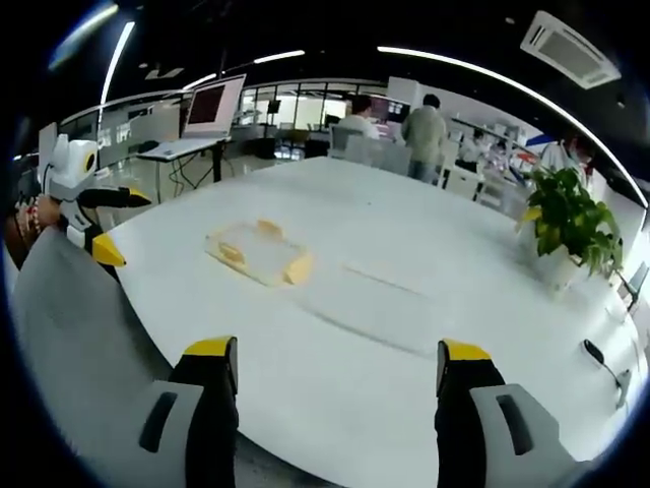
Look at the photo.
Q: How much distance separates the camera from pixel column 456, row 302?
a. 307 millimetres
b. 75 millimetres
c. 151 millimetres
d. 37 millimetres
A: a
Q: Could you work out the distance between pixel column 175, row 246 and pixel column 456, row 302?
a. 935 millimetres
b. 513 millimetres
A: b
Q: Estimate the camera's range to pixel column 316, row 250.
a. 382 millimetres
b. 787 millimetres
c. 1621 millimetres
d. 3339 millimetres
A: a
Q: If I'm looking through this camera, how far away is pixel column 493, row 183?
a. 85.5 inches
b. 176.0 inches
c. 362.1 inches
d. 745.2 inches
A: a
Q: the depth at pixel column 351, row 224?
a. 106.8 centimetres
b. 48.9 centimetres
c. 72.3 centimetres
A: b
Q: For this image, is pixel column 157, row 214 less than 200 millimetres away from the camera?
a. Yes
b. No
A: b
